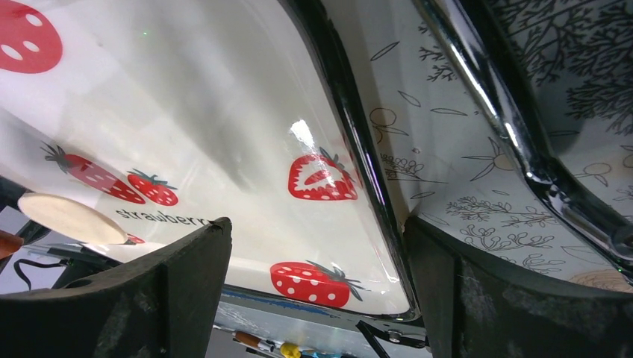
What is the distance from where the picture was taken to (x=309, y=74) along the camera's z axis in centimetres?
9.6

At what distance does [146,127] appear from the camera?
0.482ft

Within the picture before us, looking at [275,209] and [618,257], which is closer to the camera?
[618,257]

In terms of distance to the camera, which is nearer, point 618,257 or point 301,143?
point 618,257

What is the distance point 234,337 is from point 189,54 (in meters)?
0.918

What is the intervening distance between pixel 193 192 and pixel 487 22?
0.169 meters

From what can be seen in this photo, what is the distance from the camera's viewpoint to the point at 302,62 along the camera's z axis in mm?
93

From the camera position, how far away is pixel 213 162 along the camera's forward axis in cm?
15.6

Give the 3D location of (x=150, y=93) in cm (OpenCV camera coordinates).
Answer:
(-6.6, -3.5, 12.5)

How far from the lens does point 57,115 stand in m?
0.161

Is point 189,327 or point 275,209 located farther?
point 275,209

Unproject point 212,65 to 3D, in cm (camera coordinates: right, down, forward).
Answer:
(-3.5, -3.8, 10.4)

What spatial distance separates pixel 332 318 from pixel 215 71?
0.313 metres

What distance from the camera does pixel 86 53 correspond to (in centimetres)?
11.6

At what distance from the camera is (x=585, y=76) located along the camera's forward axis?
74 millimetres

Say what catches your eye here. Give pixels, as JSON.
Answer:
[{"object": "dumpling wrapper", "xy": [70, 218]}]

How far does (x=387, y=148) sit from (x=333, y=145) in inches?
0.78

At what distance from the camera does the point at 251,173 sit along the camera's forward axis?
15.3 centimetres
